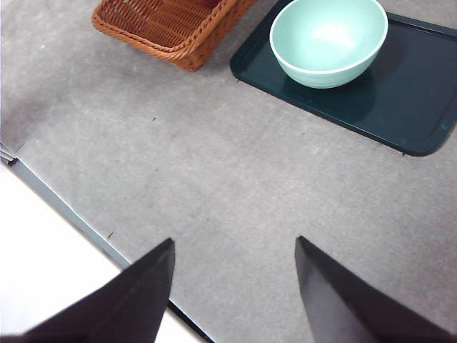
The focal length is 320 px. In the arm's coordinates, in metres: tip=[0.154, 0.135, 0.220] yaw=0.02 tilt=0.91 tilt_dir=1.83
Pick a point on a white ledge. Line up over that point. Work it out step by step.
White ledge: at (50, 264)
Going straight down, the gripper lands at: (298, 305)
Error right in the image: about -0.281 m
Error up in the image: about 0.050 m
Image right, in the arm's axes = (cos(yaw), sin(yaw)) = (cos(0.02), sin(0.02)) = (1.000, 0.020)
Image up, in the arm's axes = (-sin(yaw), cos(yaw)) = (-0.020, 1.000)
Move = error right * image right + error up * image up = -0.281 * (1.000, 0.020) + 0.050 * (-0.020, 1.000) = (-0.282, 0.044) m
New position = tip + move = (0.154, 0.135) + (-0.282, 0.044) = (-0.128, 0.179) m
Distance to move = sqrt((-0.282)^2 + 0.044^2) = 0.285 m
Already lined up (within 0.02 m)? 0.285 >= 0.02, so no
